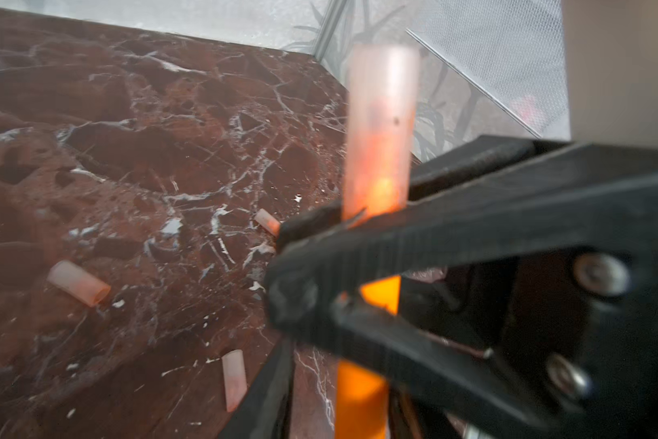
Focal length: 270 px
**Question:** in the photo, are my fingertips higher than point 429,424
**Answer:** yes

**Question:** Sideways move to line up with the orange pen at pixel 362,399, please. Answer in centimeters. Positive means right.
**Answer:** 0.7

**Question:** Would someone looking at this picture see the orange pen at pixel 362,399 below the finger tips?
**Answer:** yes

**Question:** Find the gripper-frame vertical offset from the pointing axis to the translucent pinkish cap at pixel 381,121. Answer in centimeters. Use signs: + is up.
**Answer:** 7.4

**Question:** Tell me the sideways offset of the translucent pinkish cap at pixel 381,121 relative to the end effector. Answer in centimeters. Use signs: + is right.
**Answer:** 1.0

